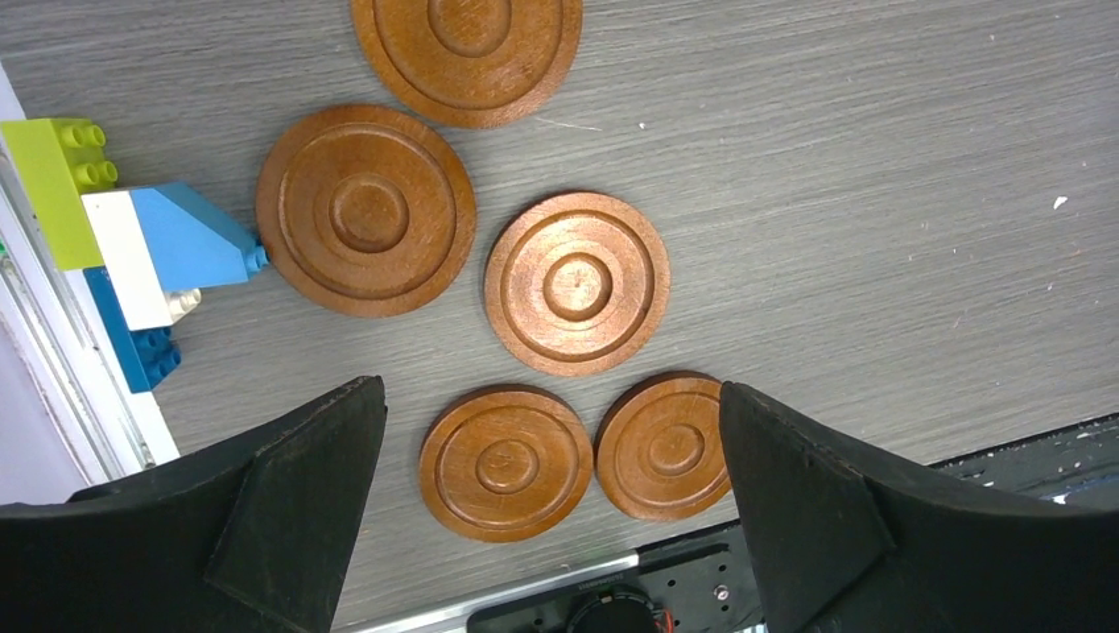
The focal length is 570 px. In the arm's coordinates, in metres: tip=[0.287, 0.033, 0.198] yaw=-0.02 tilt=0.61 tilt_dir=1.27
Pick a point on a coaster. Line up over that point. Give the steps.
Coaster: pixel (367, 218)
Where the gripper would land: (493, 264)
Gap right in the image ≈ -0.066 m
Gap up in the image ≈ 0.026 m
Image right, in the arm's axes = (cos(yaw), sin(yaw)) = (cos(-0.02), sin(-0.02)) = (1.000, -0.020)
Image up, in the arm's axes = (-sin(yaw), cos(yaw)) = (0.020, 1.000)
Move = gap right * image right + gap up * image up = -0.066 * (1.000, -0.020) + 0.026 * (0.020, 1.000) = (-0.065, 0.027) m
Target = tip + move = (0.287, 0.033) + (-0.065, 0.027) = (0.222, 0.060) m
Distance to move = sqrt((-0.065)^2 + 0.027^2) = 0.070 m
Already lined up (within 0.02 m)? 0.070 >= 0.02, so no
